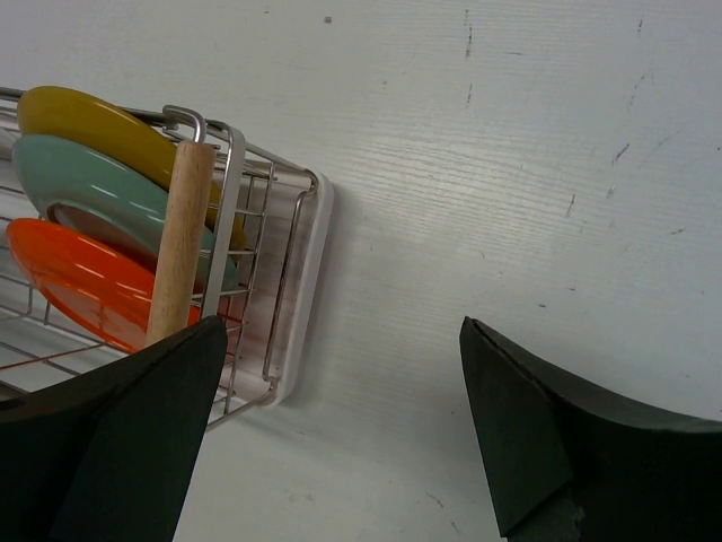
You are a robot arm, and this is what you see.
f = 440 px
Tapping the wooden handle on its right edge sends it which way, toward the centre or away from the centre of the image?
Away from the centre
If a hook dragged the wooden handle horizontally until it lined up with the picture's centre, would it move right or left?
Right
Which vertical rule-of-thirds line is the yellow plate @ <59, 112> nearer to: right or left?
Left
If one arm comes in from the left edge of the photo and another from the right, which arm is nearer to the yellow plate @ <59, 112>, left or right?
Left
